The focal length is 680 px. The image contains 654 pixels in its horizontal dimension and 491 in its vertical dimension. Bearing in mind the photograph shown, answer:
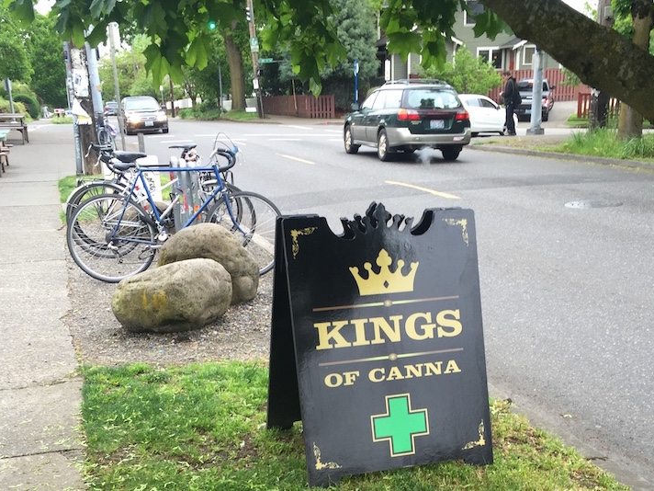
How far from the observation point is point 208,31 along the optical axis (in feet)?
10.7

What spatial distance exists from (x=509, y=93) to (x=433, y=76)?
1238 centimetres

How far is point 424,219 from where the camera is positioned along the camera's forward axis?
114 inches

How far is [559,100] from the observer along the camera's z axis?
139ft

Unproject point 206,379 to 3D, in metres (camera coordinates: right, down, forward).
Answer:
(-0.69, 0.77, 3.92)

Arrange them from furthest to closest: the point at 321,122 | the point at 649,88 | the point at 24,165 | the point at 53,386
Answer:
1. the point at 321,122
2. the point at 24,165
3. the point at 53,386
4. the point at 649,88

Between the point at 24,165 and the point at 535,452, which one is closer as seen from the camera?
the point at 535,452

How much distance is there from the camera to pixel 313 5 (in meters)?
3.11

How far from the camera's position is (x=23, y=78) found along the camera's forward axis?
117ft

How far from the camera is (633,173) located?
12.9 m

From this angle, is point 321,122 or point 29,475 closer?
point 29,475

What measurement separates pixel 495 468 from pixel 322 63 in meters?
2.29

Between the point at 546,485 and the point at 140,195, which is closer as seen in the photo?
the point at 546,485

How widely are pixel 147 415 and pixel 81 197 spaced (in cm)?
429

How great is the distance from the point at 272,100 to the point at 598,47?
47.0 metres

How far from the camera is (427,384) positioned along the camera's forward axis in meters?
2.84

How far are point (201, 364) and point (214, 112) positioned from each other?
4750 cm

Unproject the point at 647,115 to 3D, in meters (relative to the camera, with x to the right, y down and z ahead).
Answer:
(1.08, -0.44, 2.29)

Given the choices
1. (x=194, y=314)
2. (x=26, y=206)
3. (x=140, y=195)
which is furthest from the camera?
(x=26, y=206)

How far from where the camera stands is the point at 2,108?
37.7 m

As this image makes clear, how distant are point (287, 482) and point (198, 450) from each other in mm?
524

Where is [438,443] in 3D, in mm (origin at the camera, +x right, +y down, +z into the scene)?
(467, 828, 2851)

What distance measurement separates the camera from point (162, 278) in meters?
4.68
